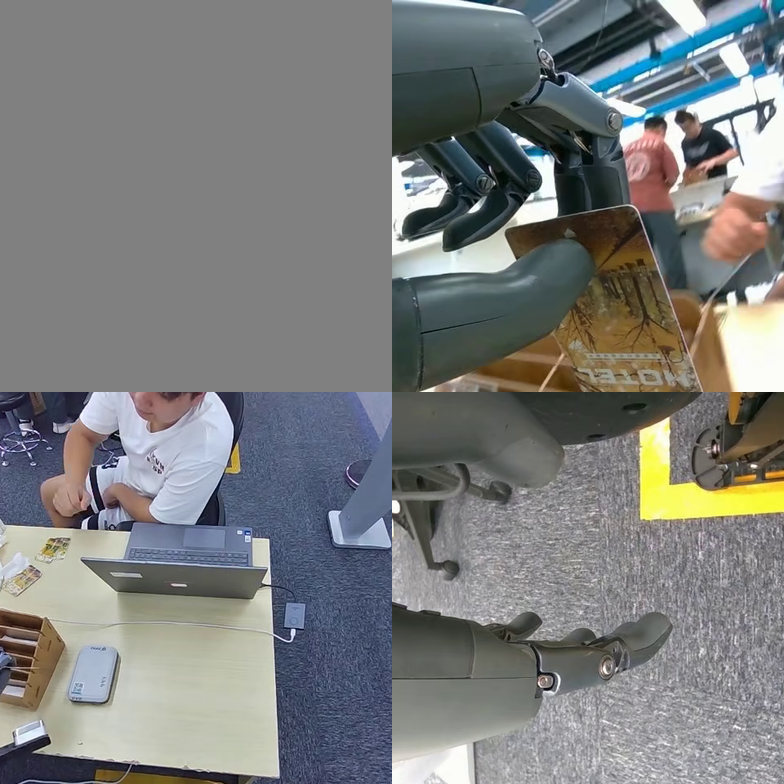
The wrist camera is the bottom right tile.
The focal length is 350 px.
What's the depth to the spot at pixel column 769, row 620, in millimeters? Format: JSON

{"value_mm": 717}

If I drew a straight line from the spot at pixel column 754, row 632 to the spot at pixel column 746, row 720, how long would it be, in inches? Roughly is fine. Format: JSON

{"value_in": 7}

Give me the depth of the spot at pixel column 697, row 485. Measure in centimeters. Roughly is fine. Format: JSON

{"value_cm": 75}

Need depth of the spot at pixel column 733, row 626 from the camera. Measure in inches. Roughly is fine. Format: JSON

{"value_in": 30}

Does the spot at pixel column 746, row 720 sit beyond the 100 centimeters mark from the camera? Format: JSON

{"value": false}

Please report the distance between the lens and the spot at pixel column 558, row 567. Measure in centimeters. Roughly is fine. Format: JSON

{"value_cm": 102}

